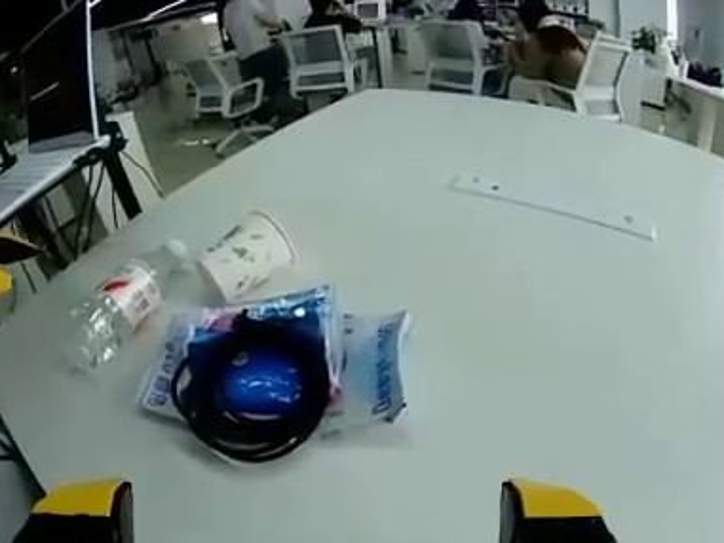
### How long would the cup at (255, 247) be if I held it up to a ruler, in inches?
3.3

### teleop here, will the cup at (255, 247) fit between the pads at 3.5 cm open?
No

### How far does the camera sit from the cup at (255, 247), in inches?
14.6

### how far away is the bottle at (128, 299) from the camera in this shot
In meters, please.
0.364

